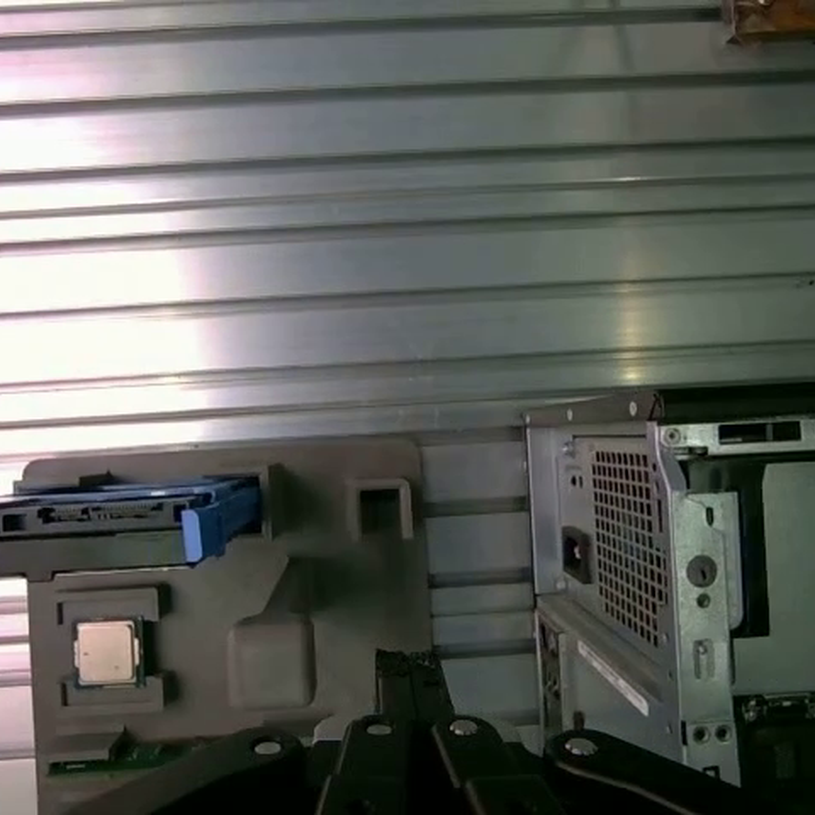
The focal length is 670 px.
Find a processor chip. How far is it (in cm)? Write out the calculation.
Location: (106, 652)
Opposite edges: (75, 654), (140, 651)
Span in the image = √((140 - 75)² + (654 - 651)²) = 65 px
Physical span ≈ 3.4 cm
Depth = focal length × physical span / span in the image = 670 × 3.4 / 65 = 35.0 cm
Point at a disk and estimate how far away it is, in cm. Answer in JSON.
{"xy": [95, 510], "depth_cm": 22.0}
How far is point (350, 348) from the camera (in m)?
0.38
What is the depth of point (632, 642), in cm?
26.8
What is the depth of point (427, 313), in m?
0.38
